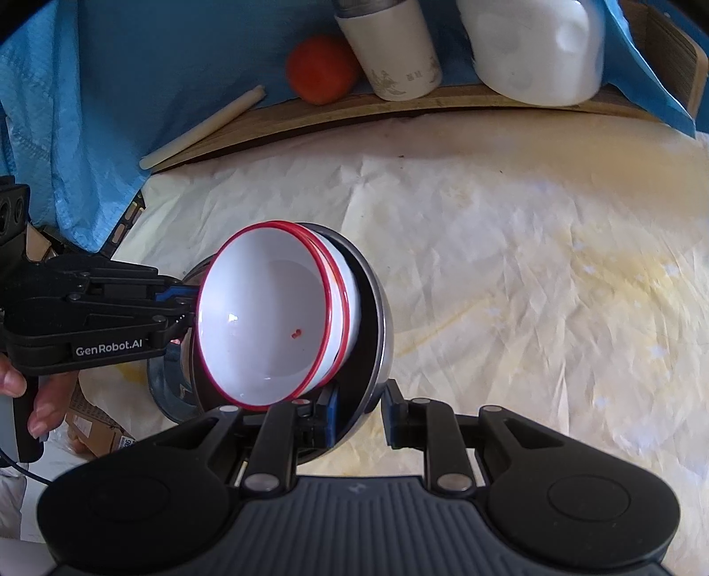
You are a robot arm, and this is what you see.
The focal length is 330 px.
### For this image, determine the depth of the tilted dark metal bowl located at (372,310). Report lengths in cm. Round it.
Around 12 cm.

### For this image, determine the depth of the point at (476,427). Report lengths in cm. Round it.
Around 8 cm.

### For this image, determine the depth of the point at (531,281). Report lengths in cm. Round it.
Around 21 cm.

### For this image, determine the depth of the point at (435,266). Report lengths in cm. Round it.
Around 24 cm.

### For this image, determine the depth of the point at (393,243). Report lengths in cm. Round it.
Around 27 cm.

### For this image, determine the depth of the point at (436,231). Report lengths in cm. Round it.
Around 25 cm.

